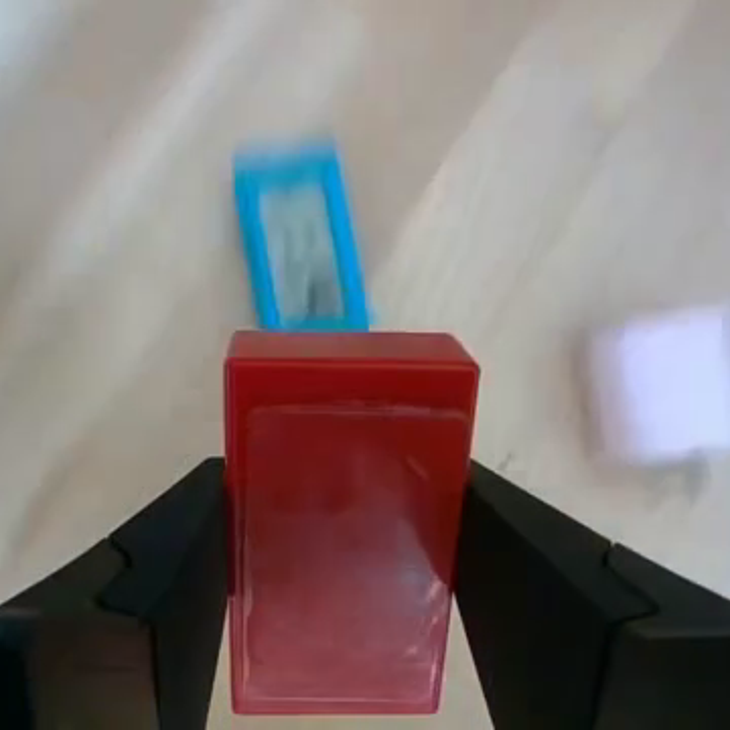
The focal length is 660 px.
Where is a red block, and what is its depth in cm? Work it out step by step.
Position in the image: (351, 404)
Endpoints: (232, 523), (457, 523)
Size in pixels = 457 - 232 = 225 px
Physical size ≈ 3.1 cm
Distance from the camera = focal length × physical size / size in pixels = 660 × 3.1 / 225 = 9.1 cm
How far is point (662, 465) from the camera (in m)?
0.224
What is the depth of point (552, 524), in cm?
7.9
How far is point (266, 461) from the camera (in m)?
0.087
